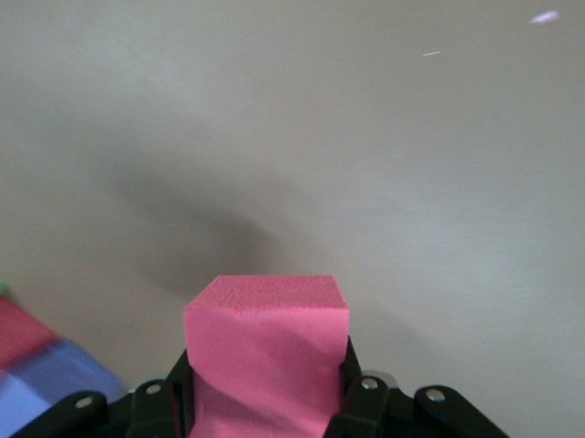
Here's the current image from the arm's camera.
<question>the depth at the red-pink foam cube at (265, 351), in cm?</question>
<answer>12.5cm</answer>
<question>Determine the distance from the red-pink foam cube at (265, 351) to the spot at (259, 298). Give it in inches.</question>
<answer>0.8in</answer>
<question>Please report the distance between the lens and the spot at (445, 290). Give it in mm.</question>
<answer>277mm</answer>
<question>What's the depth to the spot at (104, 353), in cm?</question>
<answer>29.2cm</answer>
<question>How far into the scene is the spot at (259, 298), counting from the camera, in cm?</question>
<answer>13.7cm</answer>
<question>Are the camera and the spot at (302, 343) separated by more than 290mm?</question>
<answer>No</answer>
